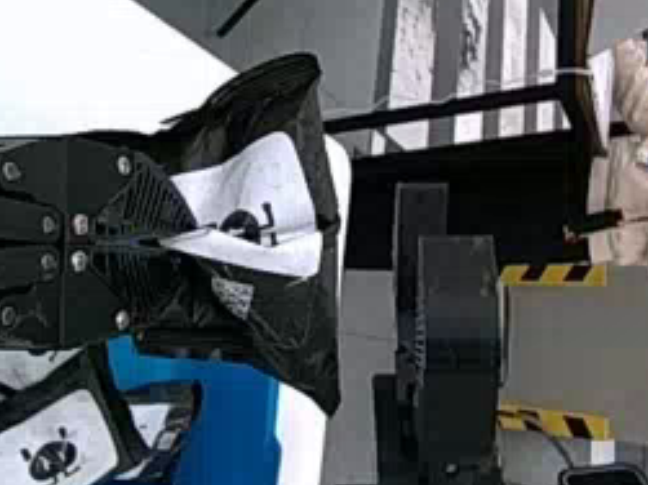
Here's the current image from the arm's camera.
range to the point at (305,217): 0.181m
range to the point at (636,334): 2.061m
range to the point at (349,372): 2.129m
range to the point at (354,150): 2.171m
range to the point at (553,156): 1.454m
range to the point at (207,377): 0.502m
